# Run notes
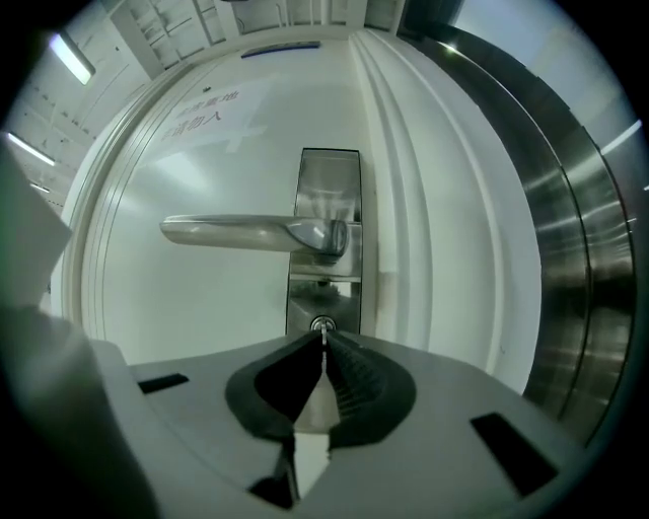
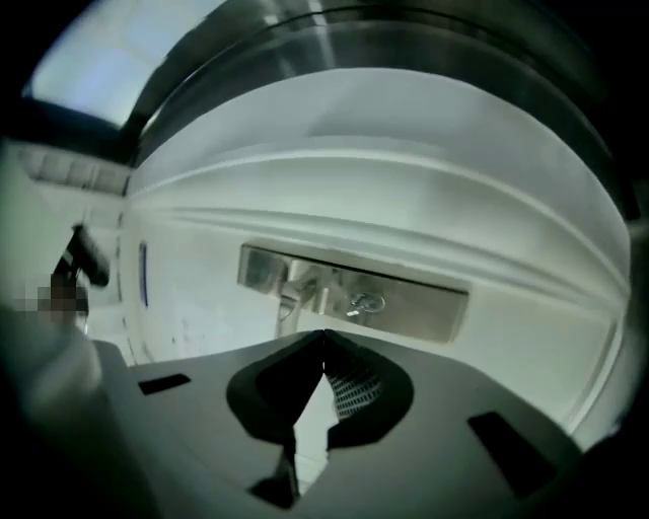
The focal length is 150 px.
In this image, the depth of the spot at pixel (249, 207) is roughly 179 mm.
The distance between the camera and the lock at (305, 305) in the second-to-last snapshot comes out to 118 mm.
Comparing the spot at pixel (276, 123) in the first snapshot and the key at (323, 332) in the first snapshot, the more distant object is the spot at pixel (276, 123) in the first snapshot.
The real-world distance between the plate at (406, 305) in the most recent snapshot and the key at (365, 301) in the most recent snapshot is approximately 49 mm.
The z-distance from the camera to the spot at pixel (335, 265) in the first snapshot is 122 mm.
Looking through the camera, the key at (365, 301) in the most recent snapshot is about 174 mm away.
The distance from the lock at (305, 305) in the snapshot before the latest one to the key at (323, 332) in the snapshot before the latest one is 27 mm.
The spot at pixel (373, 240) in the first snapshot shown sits 124 mm from the camera.
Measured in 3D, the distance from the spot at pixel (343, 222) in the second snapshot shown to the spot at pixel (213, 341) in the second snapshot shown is 356 mm.
